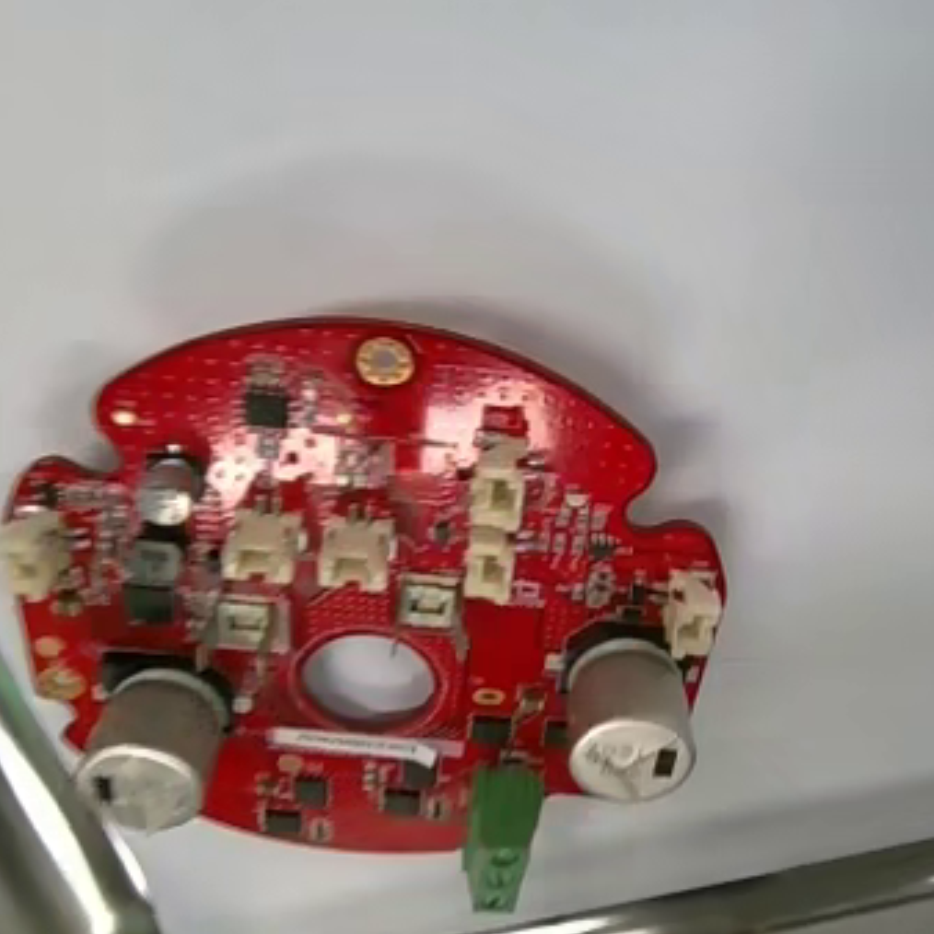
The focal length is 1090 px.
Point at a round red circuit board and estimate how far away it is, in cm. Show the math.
Location: (371, 601)
Endpoints: (5, 519), (703, 675)
Size in pixels = sqrt((703 - 5)^2 + (675 - 519)^2) = 715 px
Actual size ≈ 9.1 cm
Depth = focal length * actual size / size in pixels = 1090 * 9.1 / 715 = 13.9 cm
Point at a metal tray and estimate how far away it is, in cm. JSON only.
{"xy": [835, 896], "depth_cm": 17.2}
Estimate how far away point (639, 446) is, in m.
0.13
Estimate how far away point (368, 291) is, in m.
0.13
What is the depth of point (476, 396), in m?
0.12
